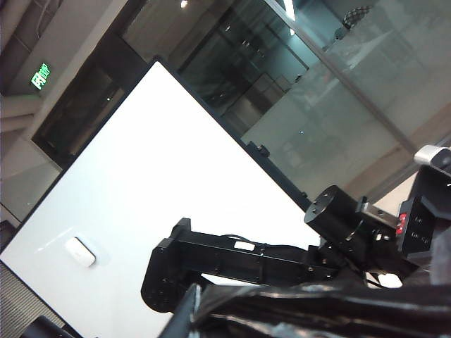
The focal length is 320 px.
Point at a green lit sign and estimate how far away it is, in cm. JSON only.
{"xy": [41, 77], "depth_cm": 286.9}
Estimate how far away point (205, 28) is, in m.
2.975
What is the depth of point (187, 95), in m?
1.036
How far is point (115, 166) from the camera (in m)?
1.162
